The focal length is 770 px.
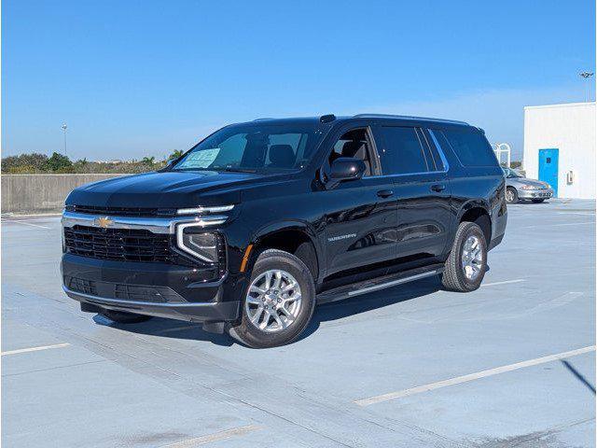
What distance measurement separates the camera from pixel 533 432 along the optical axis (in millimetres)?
4410

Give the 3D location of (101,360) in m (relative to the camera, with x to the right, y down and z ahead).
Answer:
(-1.56, 1.08, 6.11)

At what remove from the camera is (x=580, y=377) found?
552 centimetres

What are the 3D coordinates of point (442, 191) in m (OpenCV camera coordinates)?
(1.59, -0.36, 8.55)

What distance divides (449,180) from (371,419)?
457 cm

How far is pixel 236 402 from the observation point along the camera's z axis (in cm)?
500

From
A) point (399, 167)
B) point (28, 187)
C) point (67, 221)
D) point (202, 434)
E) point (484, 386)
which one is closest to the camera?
point (202, 434)

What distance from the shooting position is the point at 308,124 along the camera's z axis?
7547 mm

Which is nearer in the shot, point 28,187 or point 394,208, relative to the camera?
point 394,208

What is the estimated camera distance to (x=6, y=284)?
33.4ft

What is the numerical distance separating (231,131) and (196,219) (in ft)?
7.98

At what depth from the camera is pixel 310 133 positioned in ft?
24.2

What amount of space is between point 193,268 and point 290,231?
3.28 ft

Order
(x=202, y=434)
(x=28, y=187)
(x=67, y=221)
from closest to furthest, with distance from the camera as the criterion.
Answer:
(x=202, y=434)
(x=67, y=221)
(x=28, y=187)

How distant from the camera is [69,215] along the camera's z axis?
264 inches

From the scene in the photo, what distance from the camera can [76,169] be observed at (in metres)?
43.7

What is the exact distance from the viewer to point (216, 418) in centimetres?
468

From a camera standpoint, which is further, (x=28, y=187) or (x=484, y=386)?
(x=28, y=187)

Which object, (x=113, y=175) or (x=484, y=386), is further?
(x=113, y=175)

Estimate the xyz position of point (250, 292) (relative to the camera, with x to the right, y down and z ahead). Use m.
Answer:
(-0.39, 0.55, 6.27)

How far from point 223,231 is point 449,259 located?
3832 millimetres

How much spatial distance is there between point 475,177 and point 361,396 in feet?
15.8

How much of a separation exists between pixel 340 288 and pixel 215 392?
2176 mm
